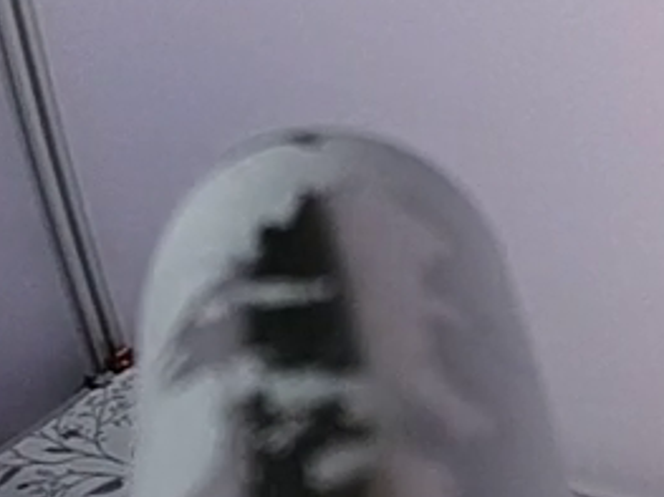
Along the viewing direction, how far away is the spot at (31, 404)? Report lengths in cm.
~76.5 centimetres
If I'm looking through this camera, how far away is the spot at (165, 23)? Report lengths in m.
~0.599 metres
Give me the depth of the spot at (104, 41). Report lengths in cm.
~64.8 centimetres
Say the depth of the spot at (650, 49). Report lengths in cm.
~39.7 centimetres
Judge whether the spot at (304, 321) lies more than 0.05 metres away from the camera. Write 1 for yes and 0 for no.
1
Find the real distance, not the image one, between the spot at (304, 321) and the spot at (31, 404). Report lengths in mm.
~760 millimetres
